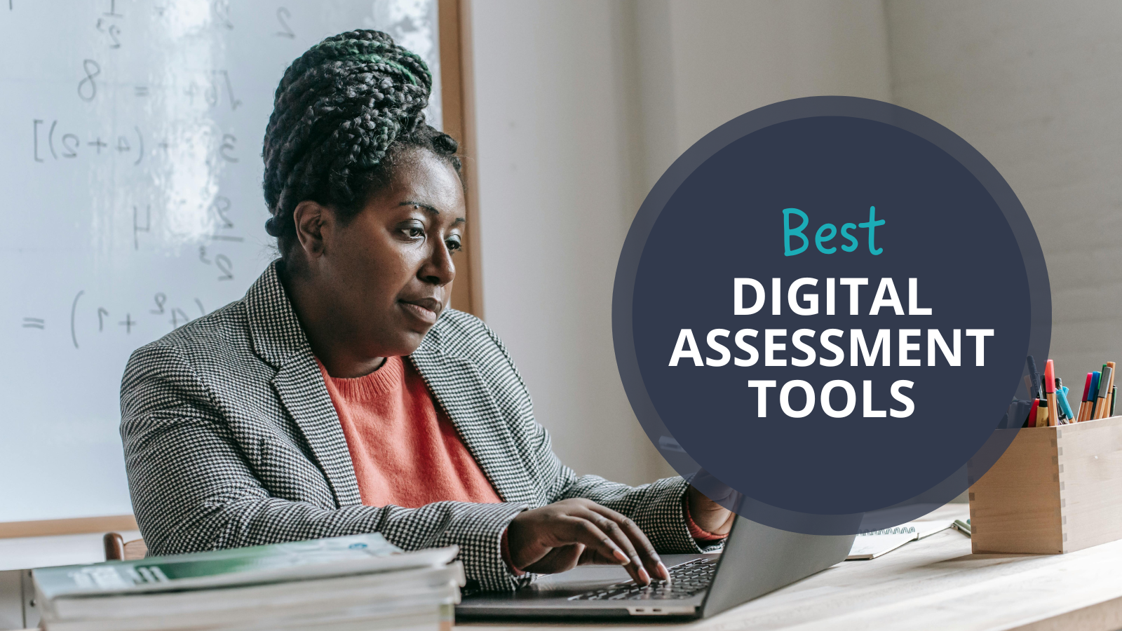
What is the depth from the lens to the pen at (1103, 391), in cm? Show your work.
Edges: (1111, 361), (1100, 418)
Physical size parallel to the image plane ~ 6.0 cm
Size in the image = sqrt((1111 - 1100)**2 + (418 - 361)**2) = 58 px
Focal length ~ 940 px
Depth = focal length * physical size / size in the image = 940 * 6.0 / 58 = 97.2 cm
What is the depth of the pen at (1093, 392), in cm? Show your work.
Edges: (1095, 371), (1087, 420)
Physical size parallel to the image plane ~ 5.1 cm
Size in the image = sqrt((1095 - 1087)**2 + (420 - 371)**2) = 50 px
Depth = focal length * physical size / size in the image = 940 * 5.1 / 50 = 95.9 cm
